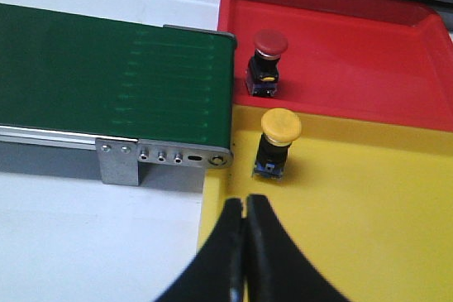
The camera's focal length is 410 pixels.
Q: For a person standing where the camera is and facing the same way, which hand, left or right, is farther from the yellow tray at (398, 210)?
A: Left.
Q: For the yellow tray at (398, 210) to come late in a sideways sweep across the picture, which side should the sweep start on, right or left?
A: Left.
